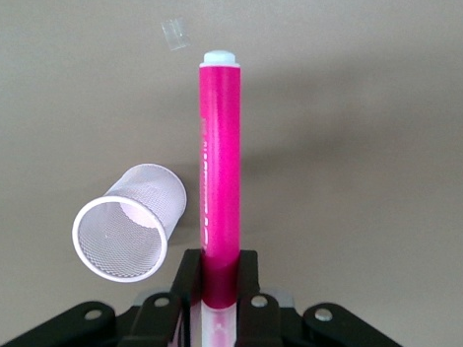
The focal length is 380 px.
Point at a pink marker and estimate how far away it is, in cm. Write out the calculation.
Location: (219, 72)
Endpoints: (219, 50), (219, 308)
Apparent size = 308 − 50 = 258 px
Physical size ≈ 9.6 cm
Distance from the camera = focal length × physical size / apparent size = 380 × 9.6 / 258 = 14.1 cm
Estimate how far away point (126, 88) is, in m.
0.411
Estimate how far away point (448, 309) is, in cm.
46.3
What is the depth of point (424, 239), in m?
0.437
